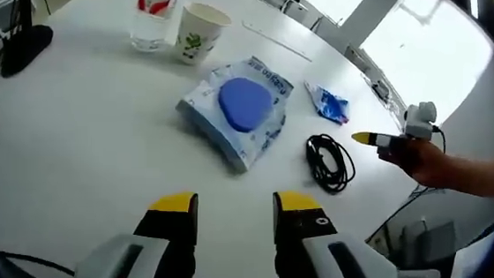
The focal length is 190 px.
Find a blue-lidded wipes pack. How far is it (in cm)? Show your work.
Location: (240, 107)
Endpoints: (210, 73), (274, 137)
Size in pixels = sqrt((274 - 210)^2 + (137 - 73)^2) = 91 px
Physical size: about 12.4 cm
Distance = focal length * physical size / size in pixels = 190 * 12.4 / 91 = 25.9 cm
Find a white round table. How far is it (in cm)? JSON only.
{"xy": [79, 131], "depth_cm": 13.1}
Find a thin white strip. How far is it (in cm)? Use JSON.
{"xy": [274, 41], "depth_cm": 53.9}
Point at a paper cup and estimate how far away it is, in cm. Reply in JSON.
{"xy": [195, 33], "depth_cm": 22.5}
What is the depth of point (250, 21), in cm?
55.5
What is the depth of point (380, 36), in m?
2.062
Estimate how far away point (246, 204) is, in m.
0.176
